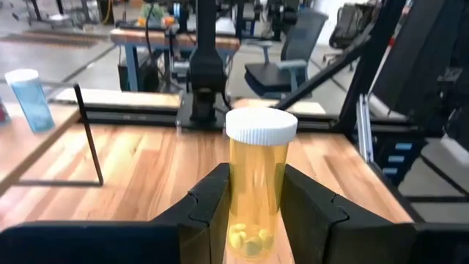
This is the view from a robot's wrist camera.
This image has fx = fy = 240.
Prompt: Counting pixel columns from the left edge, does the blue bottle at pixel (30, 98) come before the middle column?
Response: yes

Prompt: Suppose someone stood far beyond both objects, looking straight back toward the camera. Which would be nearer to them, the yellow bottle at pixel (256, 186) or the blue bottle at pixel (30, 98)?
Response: the blue bottle

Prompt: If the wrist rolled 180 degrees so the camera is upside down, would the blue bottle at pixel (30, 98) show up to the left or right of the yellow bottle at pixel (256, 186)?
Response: right

